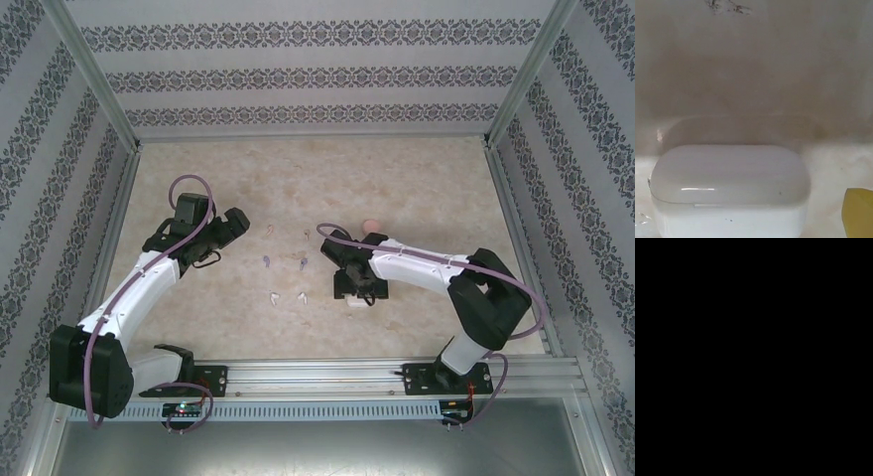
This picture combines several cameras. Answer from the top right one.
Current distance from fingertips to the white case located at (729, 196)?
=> About 4 mm.
